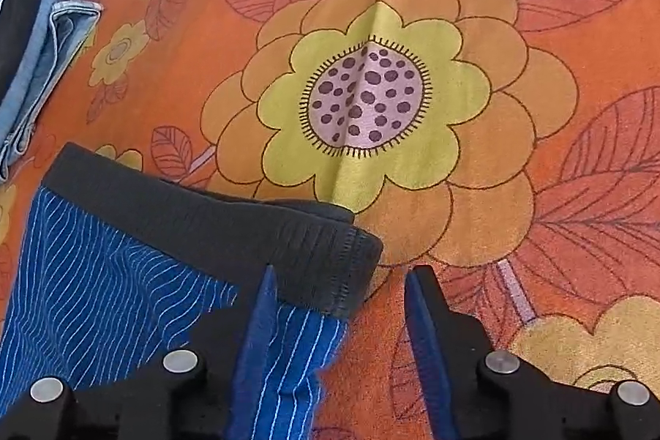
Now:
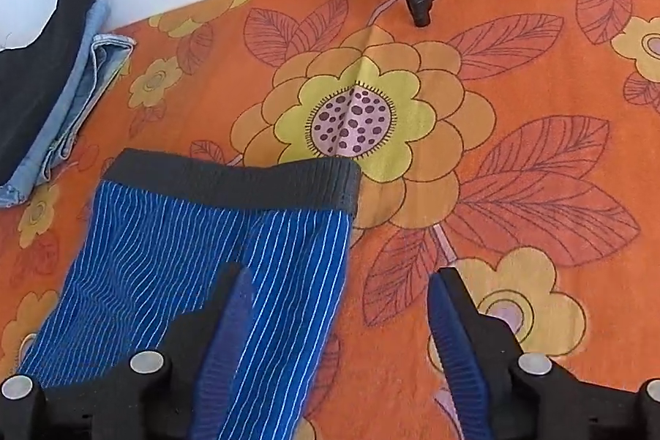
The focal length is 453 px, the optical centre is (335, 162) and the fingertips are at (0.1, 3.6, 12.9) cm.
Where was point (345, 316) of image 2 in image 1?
[363, 403]
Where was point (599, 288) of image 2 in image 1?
out of view
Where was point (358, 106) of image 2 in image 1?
[375, 72]
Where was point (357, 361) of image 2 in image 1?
out of view
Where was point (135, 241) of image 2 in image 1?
[69, 274]
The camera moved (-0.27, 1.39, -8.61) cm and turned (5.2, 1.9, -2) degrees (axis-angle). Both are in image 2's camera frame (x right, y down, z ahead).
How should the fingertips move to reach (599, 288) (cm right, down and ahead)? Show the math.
In image 1: out of view, so can't triangulate
Depth ≈ 17.3 cm
Right of the camera ≈ 11.9 cm
Down from the camera ≈ 5.6 cm
Offset = (right, down, depth) - fingertips = (11.9, 5.6, 17.3) - (0.1, 3.6, 12.9) = (11.8, 2.0, 4.4) cm
Between the fingers? no
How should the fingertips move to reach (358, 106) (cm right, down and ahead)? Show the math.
In image 1: (375, 72)
Lens distortion: small
With the camera's turn undone = (375, 72) rotated by (-5.2, -1.9, 2) degrees = (362, 115)
Disparity in y = 115 - 106 = 9 px, too small to triangulate
Depth ≈ 28.1 cm
Right of the camera = (x - centre x) * depth / focal length = (358 - 335) * 28.1 / 453 = 1.4 cm
Down from the camera = (y - centre y) * depth / focal length = (106 - 162) * 28.1 / 453 = -3.5 cm
Offset = (right, down, depth) - fingertips = (1.4, -3.5, 28.1) - (0.1, 3.6, 12.9) = (1.3, -7.1, 15.2) cm
Between the fingers? no
